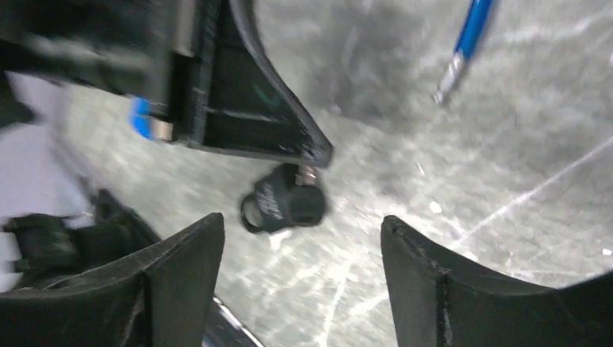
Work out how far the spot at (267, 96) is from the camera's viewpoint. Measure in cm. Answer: 20 cm, roughly.
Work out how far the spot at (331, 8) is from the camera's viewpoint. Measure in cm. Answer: 28 cm, roughly.
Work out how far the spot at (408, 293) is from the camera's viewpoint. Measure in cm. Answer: 10 cm, roughly.
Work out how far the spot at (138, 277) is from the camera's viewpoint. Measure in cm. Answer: 8 cm, roughly.
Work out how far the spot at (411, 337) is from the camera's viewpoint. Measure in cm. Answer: 10 cm, roughly.
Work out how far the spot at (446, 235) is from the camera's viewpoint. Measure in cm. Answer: 24 cm, roughly.
